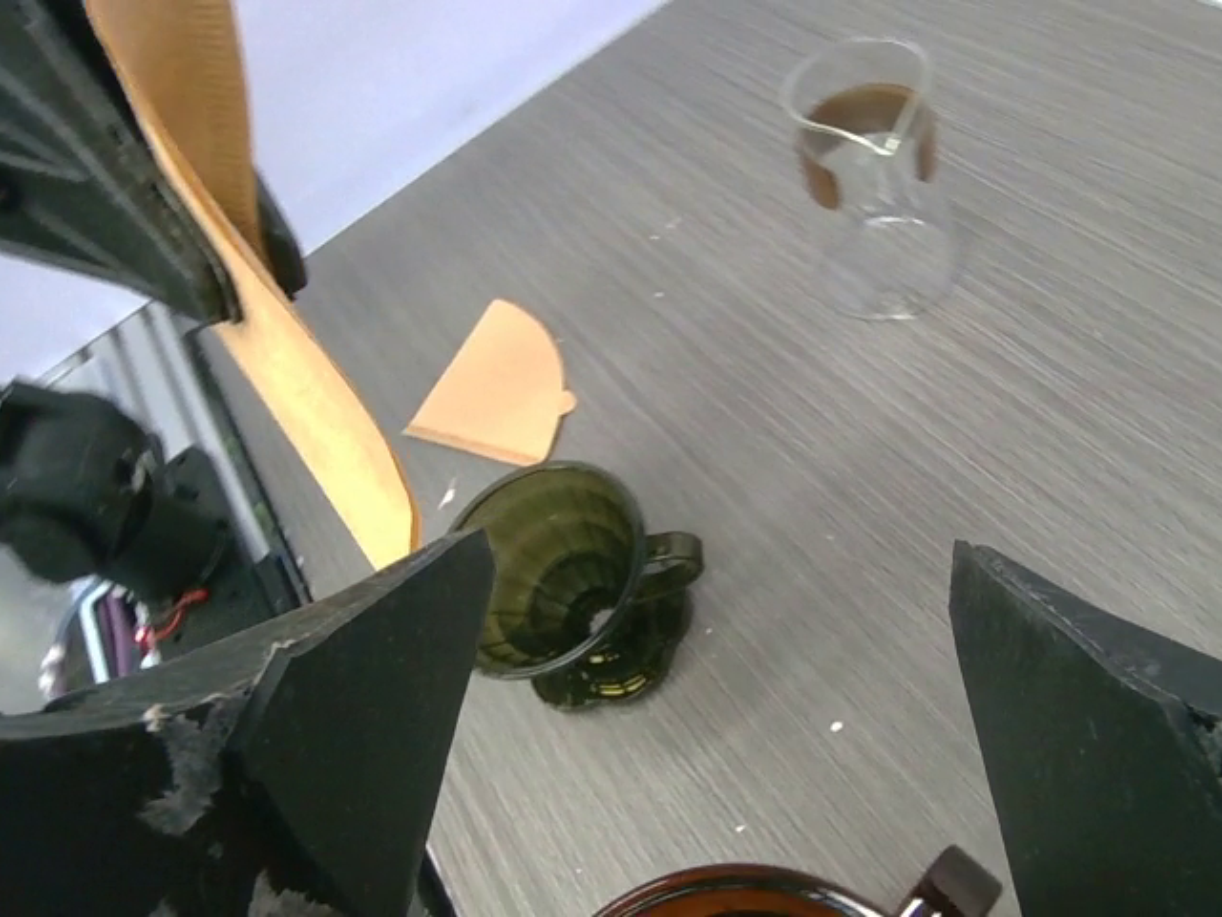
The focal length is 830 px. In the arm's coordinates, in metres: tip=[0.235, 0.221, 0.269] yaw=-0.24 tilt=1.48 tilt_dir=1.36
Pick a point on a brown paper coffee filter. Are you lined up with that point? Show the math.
Brown paper coffee filter: at (168, 39)
Where the gripper would land if it went straight down: (875, 826)
Error right in the image ≈ -0.084 m
Error up in the image ≈ 0.078 m
Image right, in the arm's axes = (cos(yaw), sin(yaw)) = (cos(-0.24), sin(-0.24)) = (0.971, -0.238)
Image up, in the arm's axes = (-sin(yaw), cos(yaw)) = (0.238, 0.971)
Move = error right · image right + error up · image up = -0.084 · (0.971, -0.238) + 0.078 · (0.238, 0.971) = (-0.063, 0.096) m
Target = tip + move = (0.235, 0.221) + (-0.063, 0.096) = (0.172, 0.317) m
Distance to move = √((-0.063)² + 0.096²) = 0.115 m
Lined up (within 0.02 m)? 0.115 ≥ 0.02, so no
